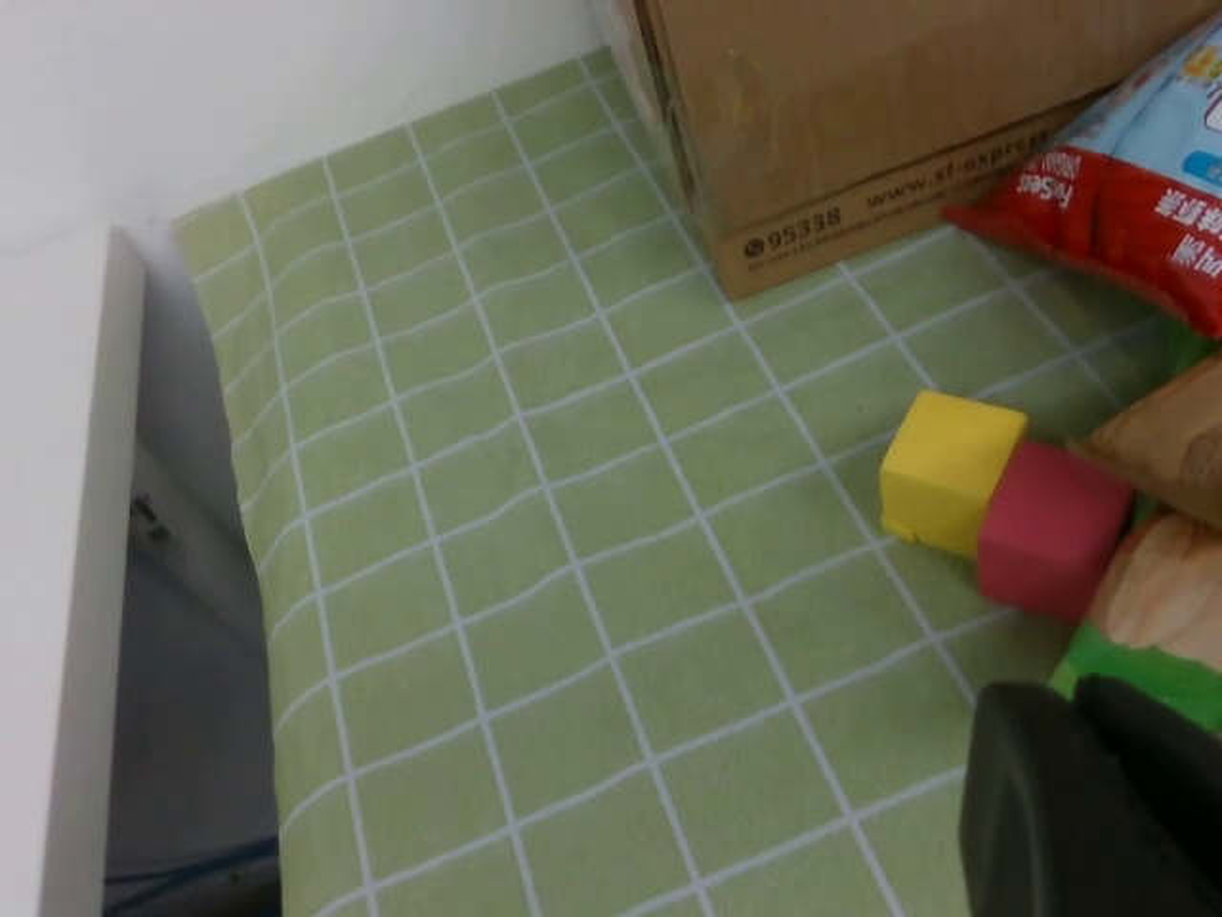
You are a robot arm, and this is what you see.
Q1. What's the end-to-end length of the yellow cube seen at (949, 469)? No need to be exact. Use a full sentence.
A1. Based on the photo, the length of the yellow cube seen at (949, 469) is estimated at 50 mm.

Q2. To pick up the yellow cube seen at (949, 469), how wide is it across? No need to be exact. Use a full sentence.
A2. The physical width of the yellow cube seen at (949, 469) comes out to 35 mm.

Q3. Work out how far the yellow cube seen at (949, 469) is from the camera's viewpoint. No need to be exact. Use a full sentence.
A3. The estimated depth of the yellow cube seen at (949, 469) from the camera is 361 mm.

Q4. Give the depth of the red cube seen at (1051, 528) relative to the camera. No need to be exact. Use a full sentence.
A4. The estimated depth of the red cube seen at (1051, 528) from the camera is 338 mm.

